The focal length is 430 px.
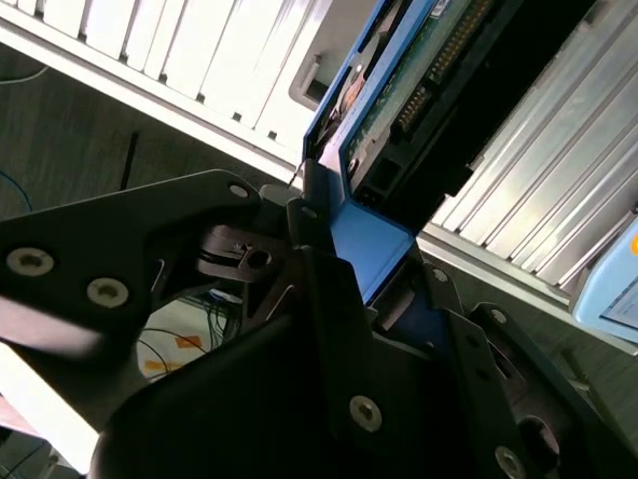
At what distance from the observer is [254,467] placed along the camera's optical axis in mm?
58

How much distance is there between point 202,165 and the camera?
1.329 metres

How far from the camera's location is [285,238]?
111 mm

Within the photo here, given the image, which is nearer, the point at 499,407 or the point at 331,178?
the point at 499,407

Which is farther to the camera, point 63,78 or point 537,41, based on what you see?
point 63,78

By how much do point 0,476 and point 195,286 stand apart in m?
2.690

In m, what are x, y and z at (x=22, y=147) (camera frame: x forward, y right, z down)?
(1.310, -0.922, -0.287)

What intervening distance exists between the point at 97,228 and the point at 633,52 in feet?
1.623

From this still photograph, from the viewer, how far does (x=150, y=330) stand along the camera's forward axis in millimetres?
1497

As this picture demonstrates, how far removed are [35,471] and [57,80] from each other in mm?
1858

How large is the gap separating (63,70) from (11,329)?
0.441 metres

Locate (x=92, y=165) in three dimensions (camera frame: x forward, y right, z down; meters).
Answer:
(1.335, -0.715, -0.233)

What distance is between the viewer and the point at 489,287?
155.1cm

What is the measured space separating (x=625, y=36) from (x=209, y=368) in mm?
487

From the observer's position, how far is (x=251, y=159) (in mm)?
457

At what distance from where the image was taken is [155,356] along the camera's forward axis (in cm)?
155.6

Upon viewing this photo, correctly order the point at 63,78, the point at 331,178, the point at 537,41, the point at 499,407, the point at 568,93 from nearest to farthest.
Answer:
1. the point at 499,407
2. the point at 537,41
3. the point at 331,178
4. the point at 568,93
5. the point at 63,78

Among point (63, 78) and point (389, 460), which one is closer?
point (389, 460)

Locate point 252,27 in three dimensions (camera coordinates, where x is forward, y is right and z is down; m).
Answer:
(0.392, -0.061, -0.196)

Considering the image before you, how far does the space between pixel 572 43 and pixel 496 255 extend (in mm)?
235

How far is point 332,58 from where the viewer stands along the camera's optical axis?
397 millimetres

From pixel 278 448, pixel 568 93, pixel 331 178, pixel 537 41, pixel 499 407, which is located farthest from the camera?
pixel 568 93

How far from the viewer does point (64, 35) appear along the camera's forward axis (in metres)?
0.396
